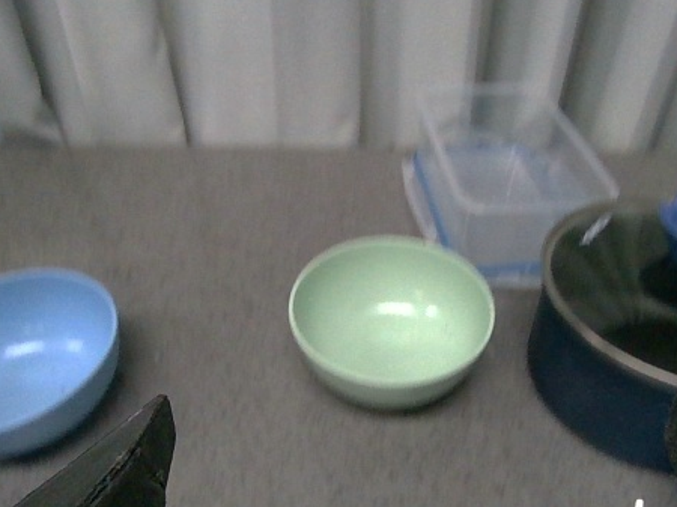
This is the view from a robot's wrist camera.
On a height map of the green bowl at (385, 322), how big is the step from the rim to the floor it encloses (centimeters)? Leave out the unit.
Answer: 5
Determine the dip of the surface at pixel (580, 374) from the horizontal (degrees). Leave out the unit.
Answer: 87
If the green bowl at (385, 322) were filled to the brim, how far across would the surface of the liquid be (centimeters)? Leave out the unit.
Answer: 12
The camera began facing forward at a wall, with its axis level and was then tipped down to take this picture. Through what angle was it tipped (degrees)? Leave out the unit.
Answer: 39
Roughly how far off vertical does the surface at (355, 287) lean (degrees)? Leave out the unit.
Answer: 31
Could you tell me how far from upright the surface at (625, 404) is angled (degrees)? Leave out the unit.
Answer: 5
